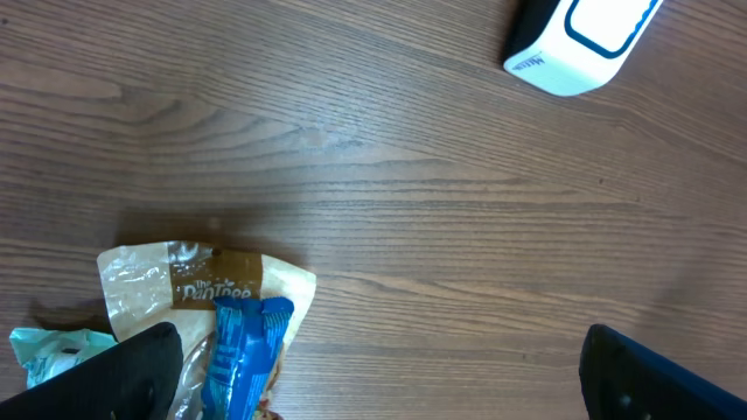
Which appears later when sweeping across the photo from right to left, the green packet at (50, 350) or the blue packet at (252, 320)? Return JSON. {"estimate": "the green packet"}
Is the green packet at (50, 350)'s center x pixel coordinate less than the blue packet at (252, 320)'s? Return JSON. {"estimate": "yes"}
